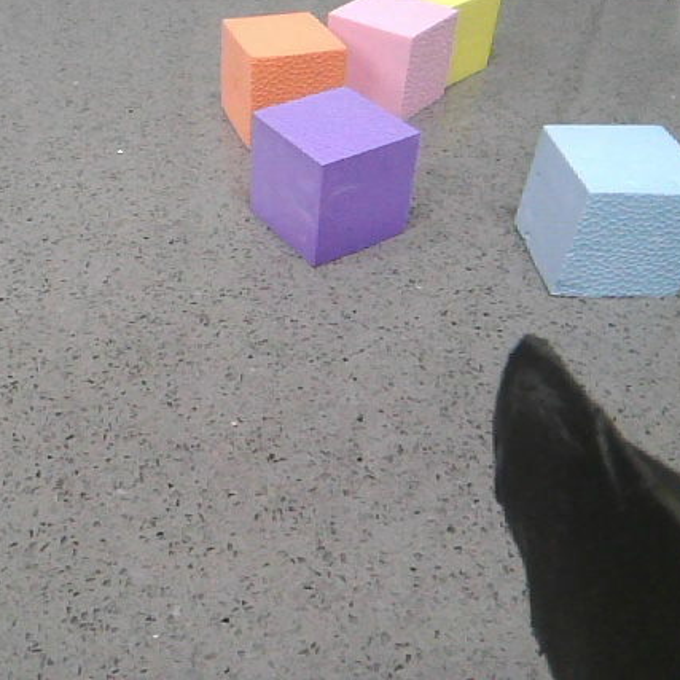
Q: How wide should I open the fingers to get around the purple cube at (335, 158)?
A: about 82 millimeters
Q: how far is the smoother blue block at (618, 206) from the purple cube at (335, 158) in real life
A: about 124 millimeters
